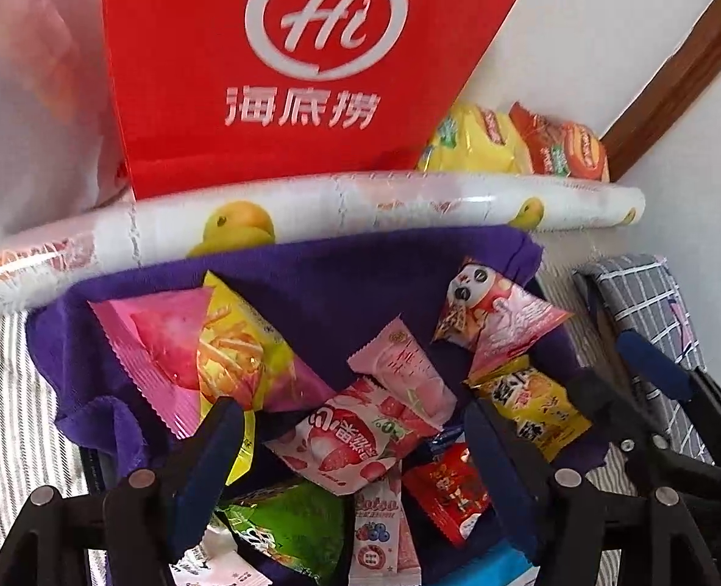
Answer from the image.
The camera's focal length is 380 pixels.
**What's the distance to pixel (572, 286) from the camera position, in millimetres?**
360mm

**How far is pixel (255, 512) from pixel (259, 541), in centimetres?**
3.2cm

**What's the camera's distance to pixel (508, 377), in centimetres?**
22.9cm

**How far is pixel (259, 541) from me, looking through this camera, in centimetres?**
14.5cm

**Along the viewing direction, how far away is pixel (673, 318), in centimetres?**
36.7cm

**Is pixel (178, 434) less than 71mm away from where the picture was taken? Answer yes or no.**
no

